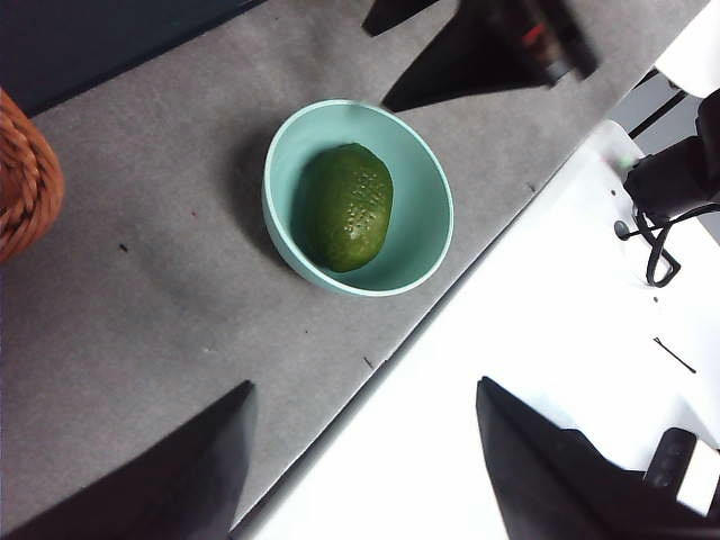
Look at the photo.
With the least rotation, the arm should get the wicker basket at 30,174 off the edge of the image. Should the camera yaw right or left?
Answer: Right.
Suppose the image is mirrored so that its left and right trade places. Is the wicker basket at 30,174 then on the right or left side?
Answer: Right.
